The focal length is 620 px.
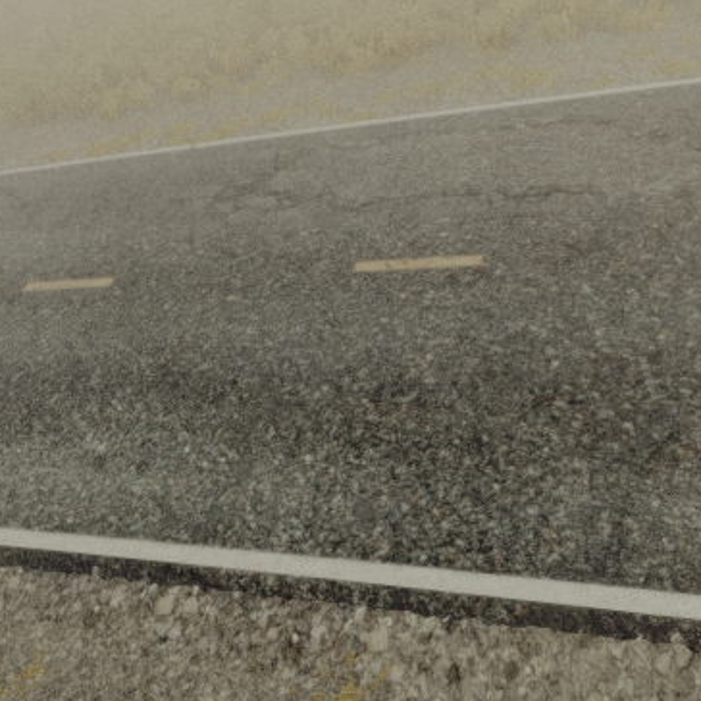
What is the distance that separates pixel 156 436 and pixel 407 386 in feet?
8.73

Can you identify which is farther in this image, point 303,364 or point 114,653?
point 303,364

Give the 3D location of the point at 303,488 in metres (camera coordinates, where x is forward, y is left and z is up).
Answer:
(5.52, 0.41, -1.26)

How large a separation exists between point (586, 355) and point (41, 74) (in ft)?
53.6

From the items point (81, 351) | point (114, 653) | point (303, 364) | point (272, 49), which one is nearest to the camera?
point (114, 653)

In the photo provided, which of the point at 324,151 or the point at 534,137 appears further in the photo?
the point at 324,151

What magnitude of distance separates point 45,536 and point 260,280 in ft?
12.0

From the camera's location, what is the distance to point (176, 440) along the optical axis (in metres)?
6.38

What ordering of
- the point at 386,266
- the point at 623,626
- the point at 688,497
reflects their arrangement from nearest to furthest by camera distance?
the point at 623,626 < the point at 688,497 < the point at 386,266

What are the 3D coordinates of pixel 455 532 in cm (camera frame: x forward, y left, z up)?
(479, -85, -148)

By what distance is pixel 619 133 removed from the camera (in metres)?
7.82

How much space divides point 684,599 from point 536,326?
9.29ft

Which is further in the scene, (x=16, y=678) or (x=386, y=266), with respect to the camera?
(x=386, y=266)

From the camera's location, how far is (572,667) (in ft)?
13.1

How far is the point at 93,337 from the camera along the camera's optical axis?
795 cm

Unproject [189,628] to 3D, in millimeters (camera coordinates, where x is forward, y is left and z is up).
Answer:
(5092, 1338, -2351)

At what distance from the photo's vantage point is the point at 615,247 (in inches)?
250

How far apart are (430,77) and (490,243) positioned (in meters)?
5.18

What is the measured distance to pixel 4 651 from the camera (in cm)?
551

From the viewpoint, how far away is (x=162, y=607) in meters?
5.29

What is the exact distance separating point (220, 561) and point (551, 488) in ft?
9.48

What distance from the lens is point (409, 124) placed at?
9.62 meters

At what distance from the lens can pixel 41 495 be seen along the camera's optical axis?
6.45 metres
